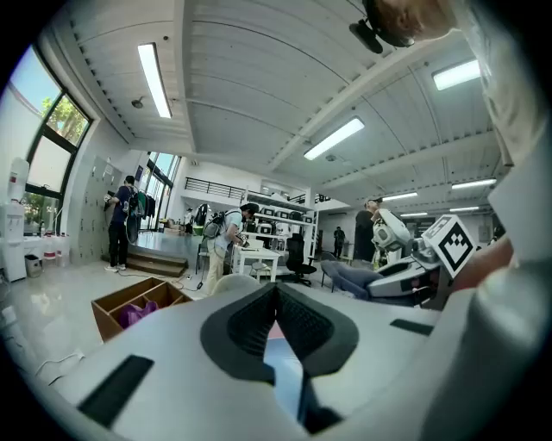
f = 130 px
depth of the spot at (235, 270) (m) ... 2.39
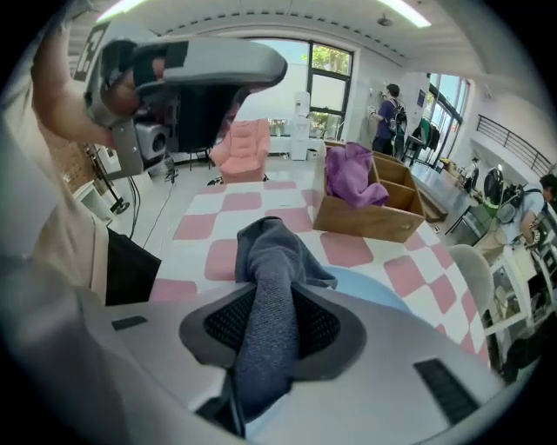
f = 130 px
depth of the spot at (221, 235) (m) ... 0.21
